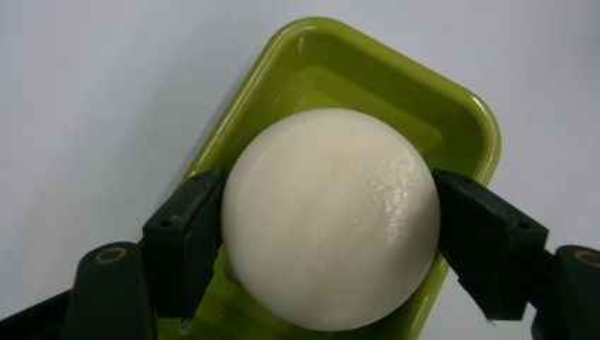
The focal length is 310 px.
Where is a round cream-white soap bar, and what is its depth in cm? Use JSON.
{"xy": [330, 221], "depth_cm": 8.0}
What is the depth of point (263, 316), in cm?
12.2
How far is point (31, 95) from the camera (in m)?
0.142
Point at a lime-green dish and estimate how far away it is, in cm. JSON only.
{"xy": [323, 67], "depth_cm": 13.3}
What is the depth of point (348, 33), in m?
0.118
